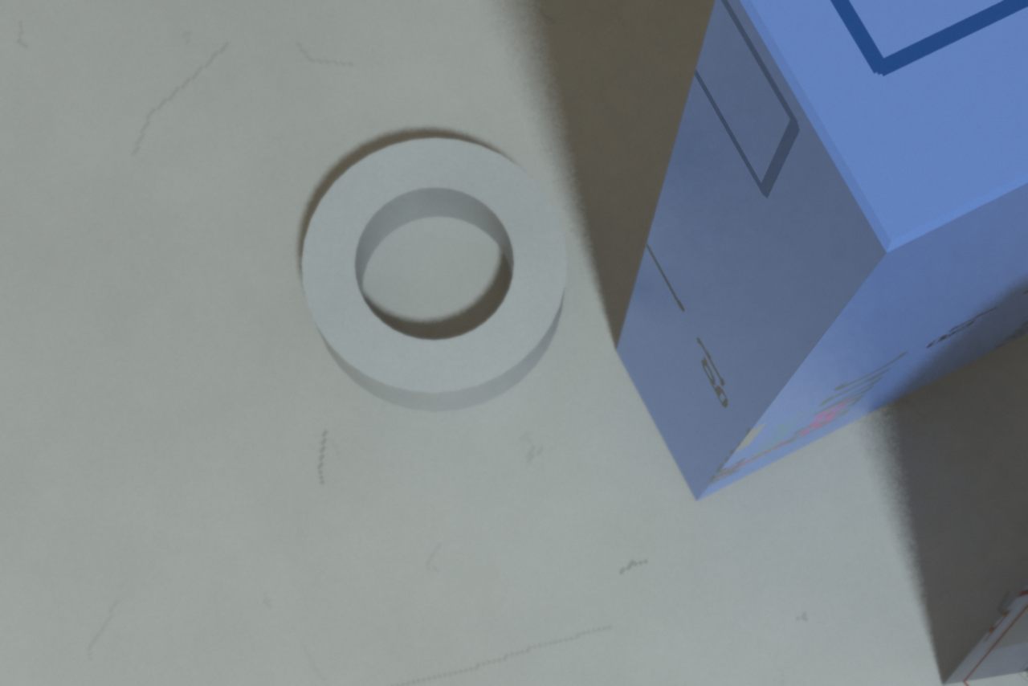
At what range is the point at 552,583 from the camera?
342mm

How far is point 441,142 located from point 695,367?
0.086 meters

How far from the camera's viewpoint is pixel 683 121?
22.5 centimetres

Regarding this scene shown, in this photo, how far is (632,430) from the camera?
13.77 inches

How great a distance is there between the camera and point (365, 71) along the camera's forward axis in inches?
14.50

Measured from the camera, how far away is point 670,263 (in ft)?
0.884

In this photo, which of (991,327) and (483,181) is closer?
(991,327)

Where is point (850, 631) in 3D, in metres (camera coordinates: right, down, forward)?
(0.068, 0.058, 0.340)

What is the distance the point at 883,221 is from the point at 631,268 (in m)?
0.183

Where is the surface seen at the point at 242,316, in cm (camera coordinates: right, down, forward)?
(-5.7, -0.6, 35.5)

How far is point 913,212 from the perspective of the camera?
17.5cm

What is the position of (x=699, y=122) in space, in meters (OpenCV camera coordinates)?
(0.024, -0.028, 0.217)

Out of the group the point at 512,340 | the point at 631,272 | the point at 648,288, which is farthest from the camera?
the point at 631,272

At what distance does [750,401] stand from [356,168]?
0.379ft

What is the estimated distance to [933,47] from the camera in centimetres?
18.0

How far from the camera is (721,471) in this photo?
31.2cm

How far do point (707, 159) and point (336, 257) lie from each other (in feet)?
0.432

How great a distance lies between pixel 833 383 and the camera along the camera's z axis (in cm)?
26.5

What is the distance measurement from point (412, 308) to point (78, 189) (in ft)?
0.252

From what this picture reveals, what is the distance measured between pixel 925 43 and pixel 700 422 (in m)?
0.133

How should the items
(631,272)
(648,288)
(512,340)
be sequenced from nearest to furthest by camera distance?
1. (648,288)
2. (512,340)
3. (631,272)

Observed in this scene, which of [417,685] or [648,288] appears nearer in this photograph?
[648,288]
